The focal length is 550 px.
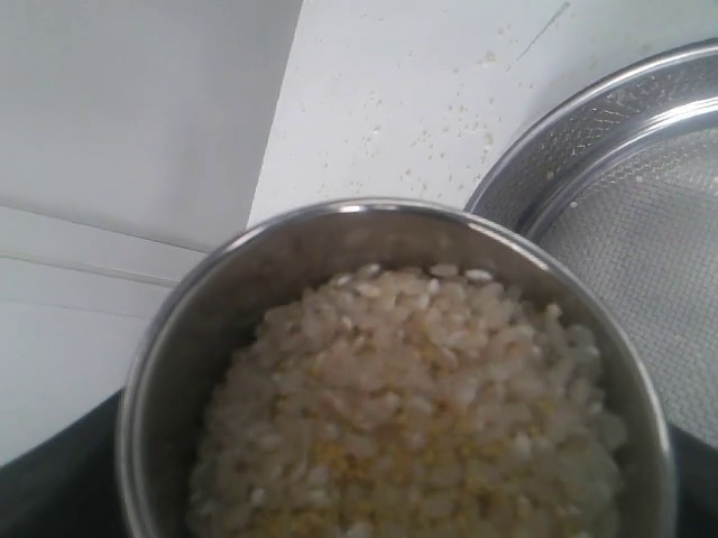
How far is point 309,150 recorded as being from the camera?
44.8 centimetres

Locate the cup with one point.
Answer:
(168,335)

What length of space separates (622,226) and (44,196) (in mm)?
768

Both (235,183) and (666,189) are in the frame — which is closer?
(666,189)

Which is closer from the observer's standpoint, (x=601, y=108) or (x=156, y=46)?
(x=601, y=108)

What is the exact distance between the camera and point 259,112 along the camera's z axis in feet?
3.244

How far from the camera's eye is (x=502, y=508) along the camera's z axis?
65 mm

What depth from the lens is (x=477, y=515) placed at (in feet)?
0.207

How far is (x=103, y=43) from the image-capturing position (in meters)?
0.806

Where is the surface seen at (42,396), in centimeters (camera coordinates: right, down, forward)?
(-44.9, 21.7, 79.6)

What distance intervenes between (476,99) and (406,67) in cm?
7.6

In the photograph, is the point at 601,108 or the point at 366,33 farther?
the point at 366,33

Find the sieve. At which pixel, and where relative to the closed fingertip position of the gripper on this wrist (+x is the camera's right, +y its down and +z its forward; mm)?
(628,213), offset (114, -45, 118)

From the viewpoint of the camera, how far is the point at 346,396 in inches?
3.62

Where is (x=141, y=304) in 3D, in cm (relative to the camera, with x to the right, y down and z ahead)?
(-34.1, 9.5, 87.8)

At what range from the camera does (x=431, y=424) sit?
84 millimetres

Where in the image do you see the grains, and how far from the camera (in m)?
[415,391], 0.088 m

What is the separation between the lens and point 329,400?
9.1 centimetres

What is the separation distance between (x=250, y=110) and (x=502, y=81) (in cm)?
72.8

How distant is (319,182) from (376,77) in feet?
0.291
